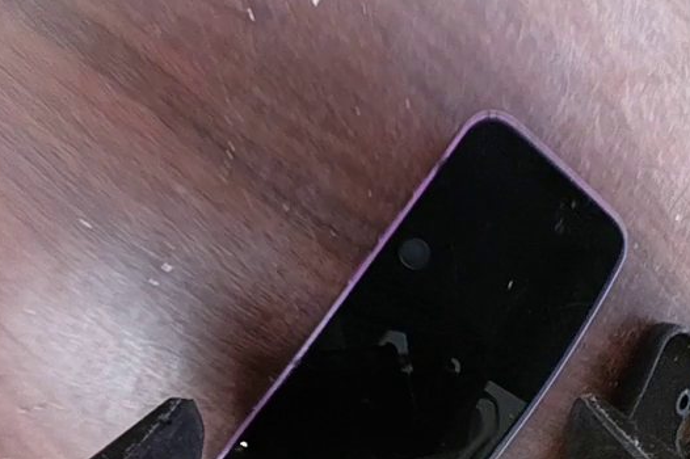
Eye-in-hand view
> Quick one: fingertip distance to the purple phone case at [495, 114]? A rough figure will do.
4 inches
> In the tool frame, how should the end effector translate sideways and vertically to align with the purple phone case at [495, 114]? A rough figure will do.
Right: 1 inch; up: 2 inches
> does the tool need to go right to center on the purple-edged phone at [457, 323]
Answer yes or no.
Yes
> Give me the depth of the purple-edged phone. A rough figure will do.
5 inches
